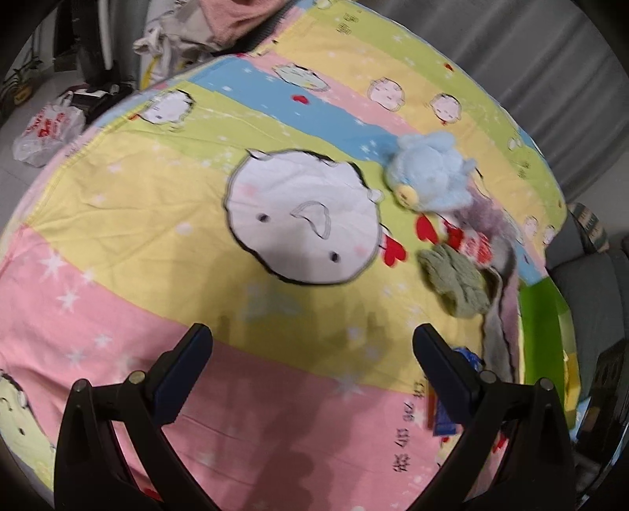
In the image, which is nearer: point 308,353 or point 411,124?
point 308,353

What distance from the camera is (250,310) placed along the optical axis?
0.471 feet

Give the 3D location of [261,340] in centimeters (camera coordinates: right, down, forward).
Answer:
(-3.3, 5.0, 13.8)

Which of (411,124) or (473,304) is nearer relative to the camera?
(473,304)

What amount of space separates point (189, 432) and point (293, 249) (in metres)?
0.143

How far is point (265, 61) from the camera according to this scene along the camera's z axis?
0.310 metres

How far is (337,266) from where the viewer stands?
0.187m

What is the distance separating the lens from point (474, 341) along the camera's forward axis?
0.213 metres

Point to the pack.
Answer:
[444, 417]

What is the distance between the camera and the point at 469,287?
20.0cm

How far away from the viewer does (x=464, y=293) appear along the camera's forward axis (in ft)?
0.643

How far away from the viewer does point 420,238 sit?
248 millimetres

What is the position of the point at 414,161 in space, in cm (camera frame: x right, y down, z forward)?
(10.2, -9.9, 22.1)

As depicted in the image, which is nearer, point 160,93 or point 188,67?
point 160,93

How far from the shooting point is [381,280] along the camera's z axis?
0.200m

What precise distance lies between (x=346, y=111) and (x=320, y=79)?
10.9 centimetres

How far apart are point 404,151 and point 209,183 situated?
0.196 m

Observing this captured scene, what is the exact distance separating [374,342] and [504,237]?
0.725 feet
